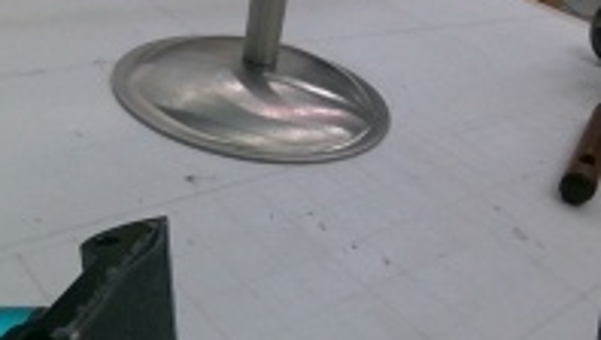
### how far away is the ladle at column 590, row 153 from the camera in this shot
In meters, please. Round it. Answer in a sentence.
I'd say 0.34m.

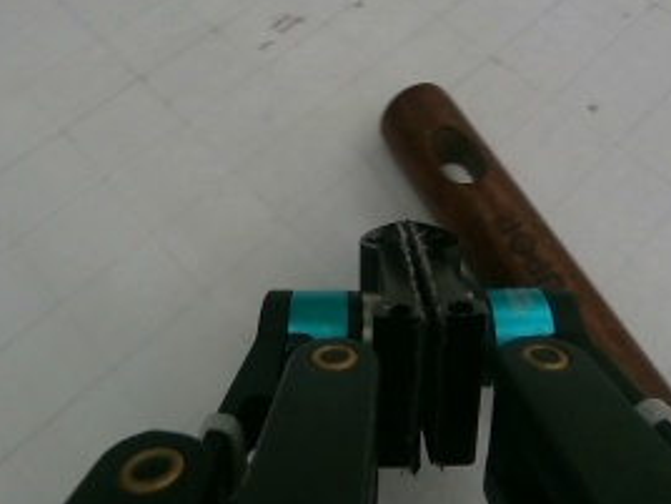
### how far away is the wooden handle at column 494, row 229 from the camera in this shot
In meters, please. Round it. Answer in a sentence.
I'd say 0.11m.

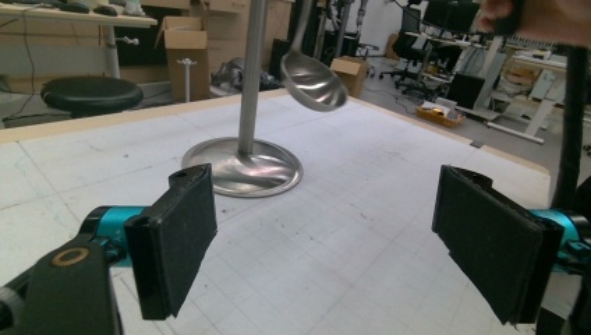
### how far away is point column 110, row 239 from the camera in this shot
In meters, please. Round it. Answer in a sentence.
I'd say 0.07m.

